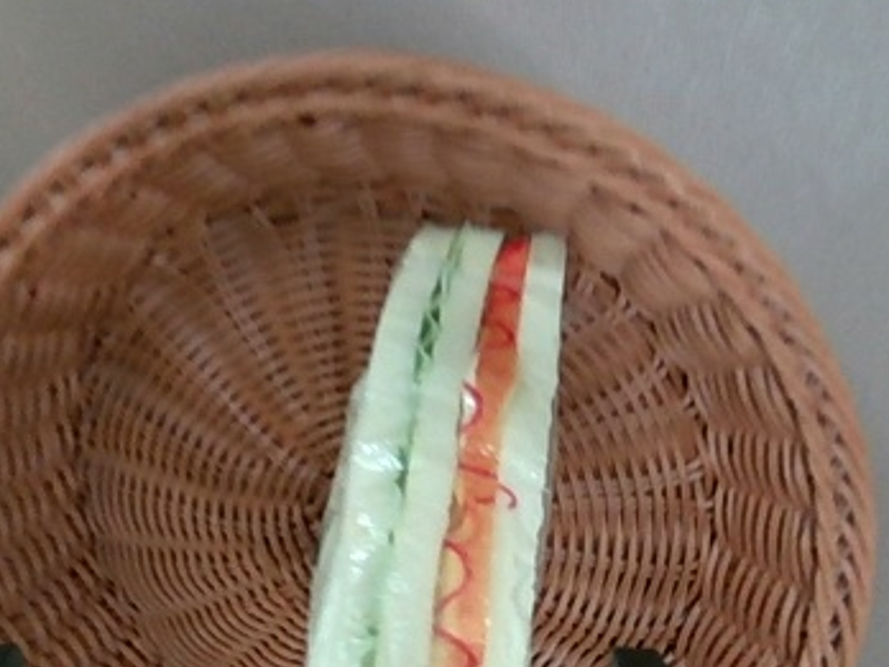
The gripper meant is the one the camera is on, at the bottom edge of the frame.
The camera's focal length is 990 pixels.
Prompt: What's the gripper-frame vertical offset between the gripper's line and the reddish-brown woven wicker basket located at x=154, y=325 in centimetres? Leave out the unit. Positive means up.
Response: 3.1

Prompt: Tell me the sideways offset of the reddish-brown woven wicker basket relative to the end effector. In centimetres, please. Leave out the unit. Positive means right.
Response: -6.8

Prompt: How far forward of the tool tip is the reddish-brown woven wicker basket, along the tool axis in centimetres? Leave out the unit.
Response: 17.5

